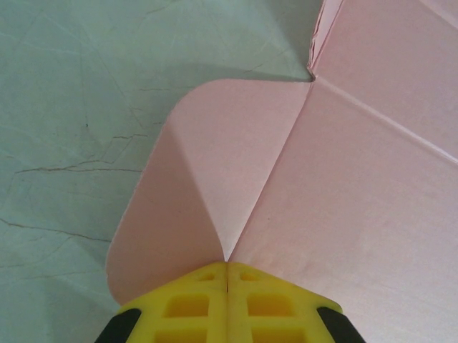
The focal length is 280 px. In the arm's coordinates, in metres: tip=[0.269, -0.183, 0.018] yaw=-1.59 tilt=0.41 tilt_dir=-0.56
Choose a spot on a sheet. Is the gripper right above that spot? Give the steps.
Sheet: pixel (322, 178)
Spot straight below the gripper: (225, 275)
Error right in the picture: about 0.034 m
Error up in the picture: about 0.033 m
Picture right, in the arm's axes = (cos(yaw), sin(yaw)) = (cos(-1.59), sin(-1.59)) = (-0.019, -1.000)
Picture up, in the arm's axes = (-sin(yaw), cos(yaw)) = (1.000, -0.019)
Move = error right * picture right + error up * picture up = 0.034 * (-0.019, -1.000) + 0.033 * (1.000, -0.019) = (0.032, -0.035) m
New position = tip + move = (0.269, -0.183) + (0.032, -0.035) = (0.301, -0.218) m
Distance to move = sqrt(0.032^2 + (-0.035)^2) = 0.047 m
Lined up (within 0.02 m)? 0.047 >= 0.02, so no
